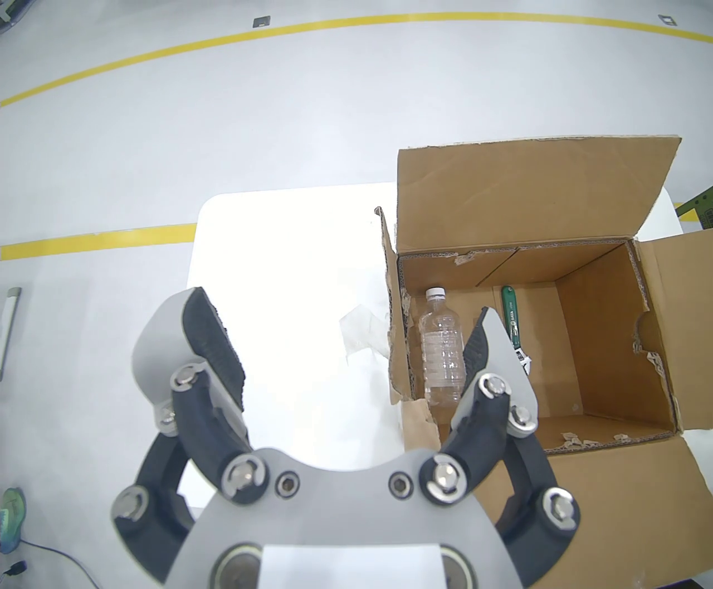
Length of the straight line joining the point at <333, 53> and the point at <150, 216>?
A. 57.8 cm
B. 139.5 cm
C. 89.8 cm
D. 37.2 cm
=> B.
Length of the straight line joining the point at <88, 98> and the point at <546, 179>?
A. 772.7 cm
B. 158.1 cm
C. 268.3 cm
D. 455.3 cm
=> C.
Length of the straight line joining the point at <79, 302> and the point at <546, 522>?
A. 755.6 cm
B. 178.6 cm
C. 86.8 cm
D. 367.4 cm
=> B.
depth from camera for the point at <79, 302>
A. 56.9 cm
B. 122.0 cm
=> B.
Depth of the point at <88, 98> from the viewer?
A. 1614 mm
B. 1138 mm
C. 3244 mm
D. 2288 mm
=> A.
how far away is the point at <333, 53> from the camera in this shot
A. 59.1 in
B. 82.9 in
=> A.
